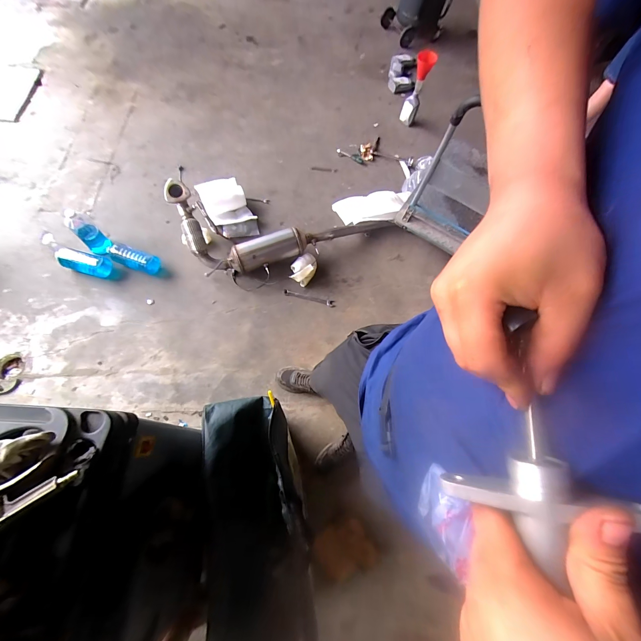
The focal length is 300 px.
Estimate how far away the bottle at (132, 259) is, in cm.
156.4
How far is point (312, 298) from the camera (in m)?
1.506
